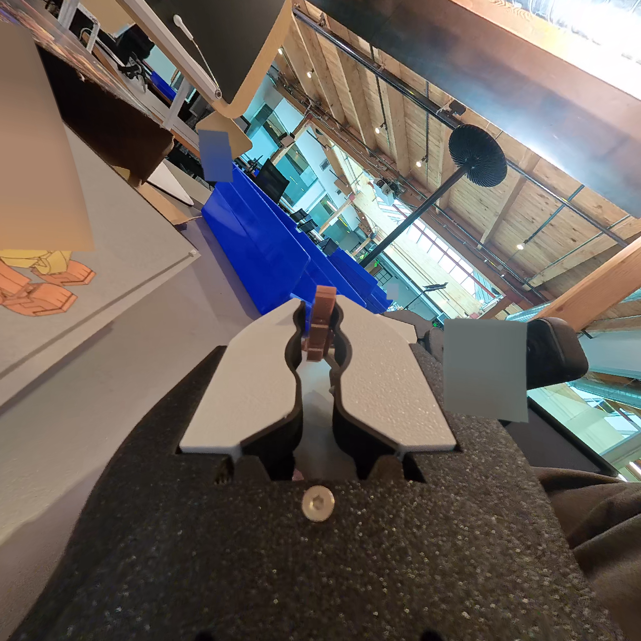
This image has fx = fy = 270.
1. Who's closer to the camera, point (x=146, y=3) or point (x=528, y=458)? Answer in a sentence.
In the comparison between point (x=146, y=3) and point (x=528, y=458), the closer to the camera is point (x=146, y=3).
2. Camera-wise, point (x=432, y=432) or point (x=166, y=636), which is closer? Answer in a sentence.
From the camera's viewpoint, the closer of point (x=432, y=432) and point (x=166, y=636) is point (x=166, y=636).
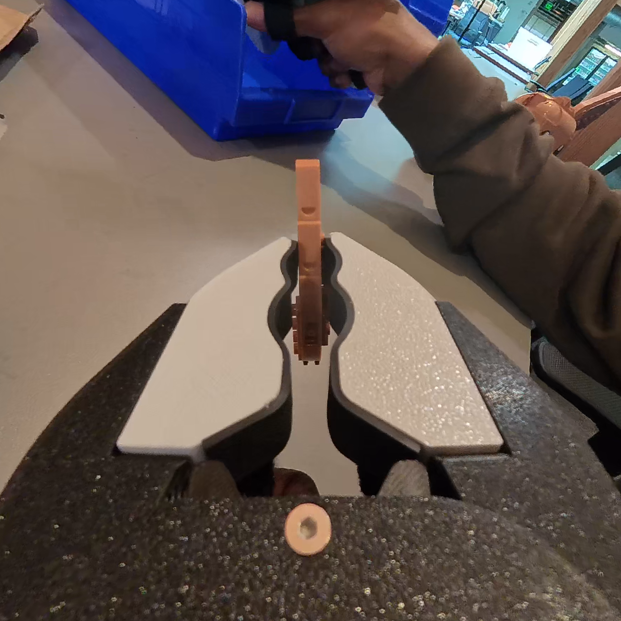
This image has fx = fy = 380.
3. Who's closer to the camera, point (x=579, y=167) or point (x=449, y=408)? Answer in a sentence.
In the comparison between point (x=579, y=167) and point (x=449, y=408), the closer to the camera is point (x=449, y=408).
4. Camera-wise, point (x=214, y=199) or point (x=63, y=277), which is closer? Answer in a sentence.
From the camera's viewpoint, the closer of point (x=214, y=199) and point (x=63, y=277) is point (x=63, y=277).
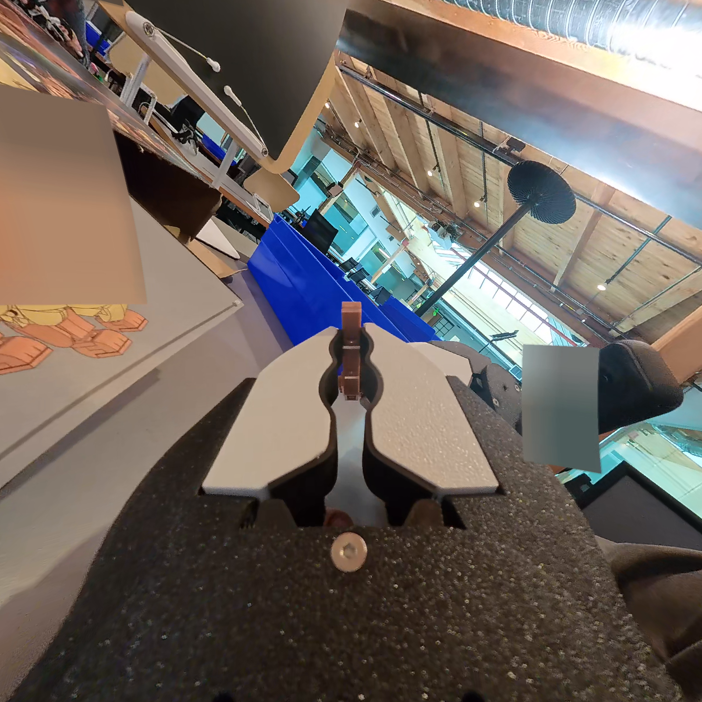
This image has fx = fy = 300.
5. Who's closer to the camera, point (x=352, y=284) or point (x=447, y=115)? Answer in a sentence.
In the comparison between point (x=352, y=284) and point (x=447, y=115), the closer to the camera is point (x=352, y=284).
6. Camera-wise, point (x=81, y=532) or point (x=114, y=449), which is closer? Answer in a sentence.
From the camera's viewpoint, the closer of point (x=81, y=532) and point (x=114, y=449) is point (x=81, y=532).
